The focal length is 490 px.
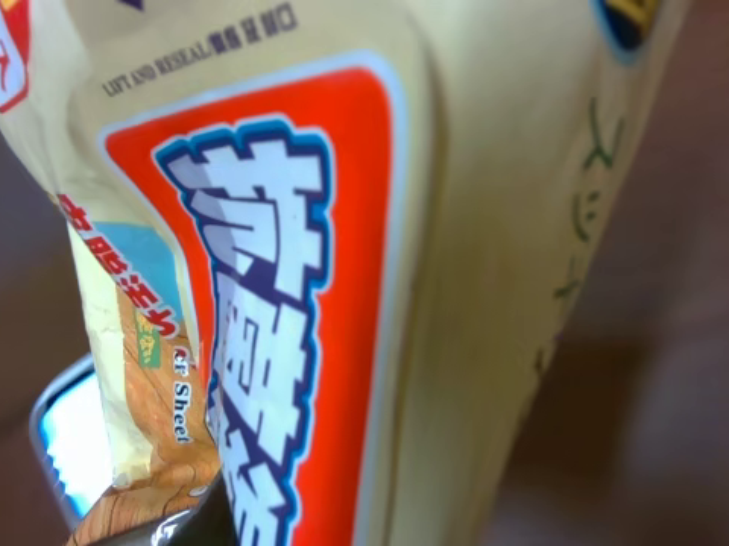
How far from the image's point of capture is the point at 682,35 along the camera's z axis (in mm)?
304

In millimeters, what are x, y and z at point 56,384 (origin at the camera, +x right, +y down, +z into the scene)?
(-209, 76, 315)

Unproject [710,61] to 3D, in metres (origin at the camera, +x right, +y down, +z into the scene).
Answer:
(0.192, -0.119, 0.294)

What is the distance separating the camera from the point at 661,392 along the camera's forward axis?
25.5cm

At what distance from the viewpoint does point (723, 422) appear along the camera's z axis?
0.242 metres

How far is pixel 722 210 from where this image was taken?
268mm

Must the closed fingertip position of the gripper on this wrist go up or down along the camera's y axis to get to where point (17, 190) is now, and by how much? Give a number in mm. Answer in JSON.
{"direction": "up", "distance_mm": 79}

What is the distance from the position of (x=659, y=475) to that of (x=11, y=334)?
1.358 feet

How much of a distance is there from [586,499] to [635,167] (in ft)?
0.594

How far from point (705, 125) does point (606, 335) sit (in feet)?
0.419

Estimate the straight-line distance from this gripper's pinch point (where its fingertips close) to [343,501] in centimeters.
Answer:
4.3

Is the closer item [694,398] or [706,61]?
[694,398]

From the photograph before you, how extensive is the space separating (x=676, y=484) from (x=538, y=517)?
0.210ft

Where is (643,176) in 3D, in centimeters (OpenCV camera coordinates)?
(15.4, -5.4, 28.9)

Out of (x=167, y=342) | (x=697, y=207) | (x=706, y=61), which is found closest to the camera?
(x=167, y=342)

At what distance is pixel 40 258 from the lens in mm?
291

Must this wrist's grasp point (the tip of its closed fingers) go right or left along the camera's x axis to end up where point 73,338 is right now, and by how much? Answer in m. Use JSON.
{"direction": "left", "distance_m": 0.222}

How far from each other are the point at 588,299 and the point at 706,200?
0.252 feet

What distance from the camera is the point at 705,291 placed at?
0.854 feet

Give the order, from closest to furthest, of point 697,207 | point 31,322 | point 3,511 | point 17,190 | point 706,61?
point 17,190
point 697,207
point 706,61
point 31,322
point 3,511

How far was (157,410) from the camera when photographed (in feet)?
0.366

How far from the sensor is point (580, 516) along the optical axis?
25.2cm

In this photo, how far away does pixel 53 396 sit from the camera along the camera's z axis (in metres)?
0.309

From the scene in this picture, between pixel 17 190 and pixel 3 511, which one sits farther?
pixel 3 511

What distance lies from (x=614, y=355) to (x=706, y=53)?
181mm

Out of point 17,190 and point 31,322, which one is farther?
point 31,322

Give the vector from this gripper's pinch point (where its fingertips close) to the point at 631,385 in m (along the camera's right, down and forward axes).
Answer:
(0.142, 0.022, 0.166)
